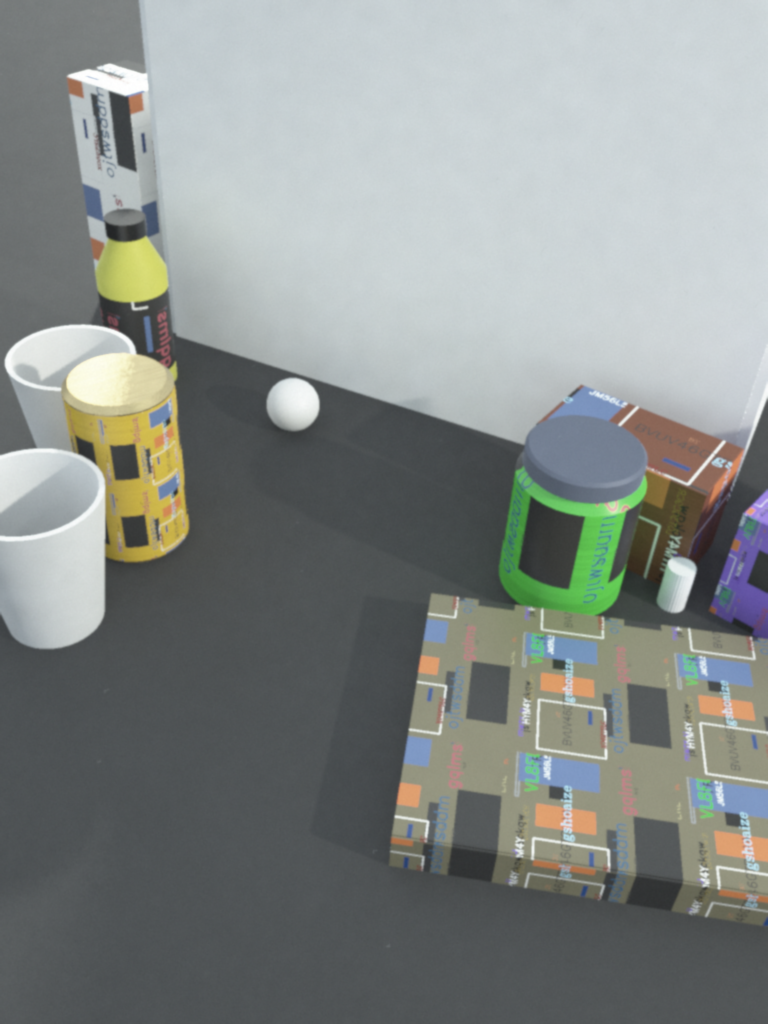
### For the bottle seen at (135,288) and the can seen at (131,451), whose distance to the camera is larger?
The bottle.

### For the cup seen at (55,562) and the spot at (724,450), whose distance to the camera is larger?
The spot at (724,450).

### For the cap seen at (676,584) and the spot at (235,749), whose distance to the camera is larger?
The cap seen at (676,584).

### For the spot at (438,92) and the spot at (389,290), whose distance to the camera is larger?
The spot at (389,290).

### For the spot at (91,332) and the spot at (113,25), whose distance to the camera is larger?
The spot at (113,25).

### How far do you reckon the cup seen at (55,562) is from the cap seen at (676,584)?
15 inches.

